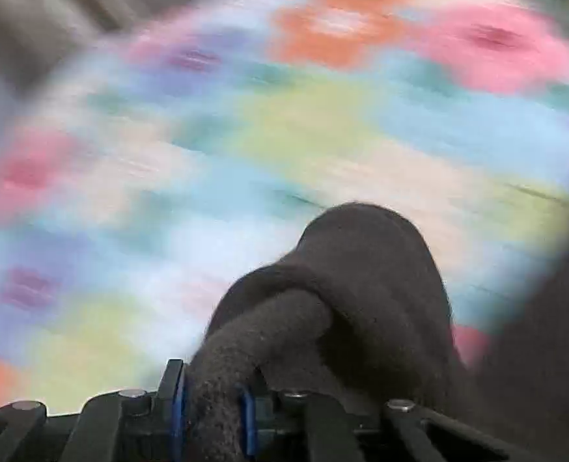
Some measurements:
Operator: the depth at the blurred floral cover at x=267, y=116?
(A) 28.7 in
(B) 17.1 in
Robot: B
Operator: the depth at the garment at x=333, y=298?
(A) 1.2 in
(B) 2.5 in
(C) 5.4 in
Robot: C
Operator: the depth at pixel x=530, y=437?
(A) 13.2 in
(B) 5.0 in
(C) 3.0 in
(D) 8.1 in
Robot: D
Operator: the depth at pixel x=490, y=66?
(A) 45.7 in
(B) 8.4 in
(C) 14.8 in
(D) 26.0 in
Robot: C
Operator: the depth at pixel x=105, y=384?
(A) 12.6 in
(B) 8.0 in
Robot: A
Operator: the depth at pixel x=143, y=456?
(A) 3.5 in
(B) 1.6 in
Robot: A
